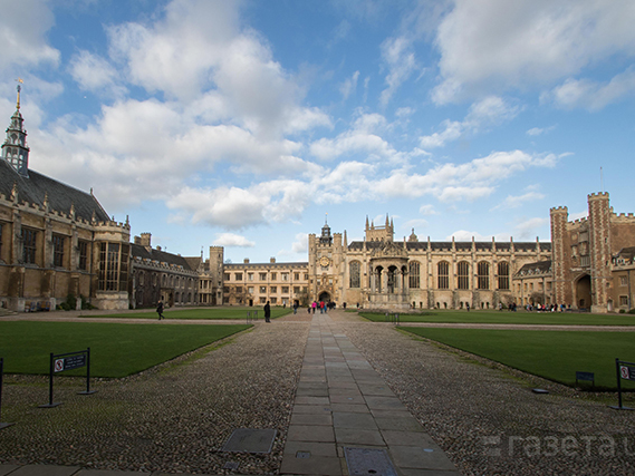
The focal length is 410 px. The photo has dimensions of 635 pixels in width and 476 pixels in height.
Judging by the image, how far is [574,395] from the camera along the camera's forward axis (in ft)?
28.3

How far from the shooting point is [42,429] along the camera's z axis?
240 inches

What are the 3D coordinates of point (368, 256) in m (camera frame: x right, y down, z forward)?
(9.59, 3.57, 75.82)

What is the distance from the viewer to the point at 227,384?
9.28 m

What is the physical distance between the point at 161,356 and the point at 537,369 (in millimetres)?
10796

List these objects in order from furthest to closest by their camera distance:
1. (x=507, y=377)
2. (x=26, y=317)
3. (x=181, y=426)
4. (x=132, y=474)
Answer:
(x=26, y=317), (x=507, y=377), (x=181, y=426), (x=132, y=474)

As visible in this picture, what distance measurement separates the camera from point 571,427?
21.1 feet

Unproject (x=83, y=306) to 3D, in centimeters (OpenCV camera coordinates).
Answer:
(-2697, 786, 4734)

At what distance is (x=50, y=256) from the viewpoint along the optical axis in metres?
43.6

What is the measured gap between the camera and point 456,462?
4.94 m

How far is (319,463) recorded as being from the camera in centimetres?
484

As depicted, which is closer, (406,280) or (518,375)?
(518,375)

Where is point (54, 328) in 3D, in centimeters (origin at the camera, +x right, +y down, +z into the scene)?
(-1346, 463, 2105)

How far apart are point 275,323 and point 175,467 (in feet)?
79.4

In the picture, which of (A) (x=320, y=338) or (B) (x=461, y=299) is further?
(B) (x=461, y=299)

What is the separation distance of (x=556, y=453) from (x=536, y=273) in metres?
71.8

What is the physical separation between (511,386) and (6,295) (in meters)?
43.8

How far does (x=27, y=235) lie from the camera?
137ft

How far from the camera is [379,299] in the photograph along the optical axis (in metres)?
44.5

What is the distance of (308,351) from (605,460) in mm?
10188

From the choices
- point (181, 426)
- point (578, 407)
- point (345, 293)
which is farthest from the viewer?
point (345, 293)

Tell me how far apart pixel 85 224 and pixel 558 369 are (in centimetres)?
5251

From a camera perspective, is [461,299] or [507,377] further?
[461,299]
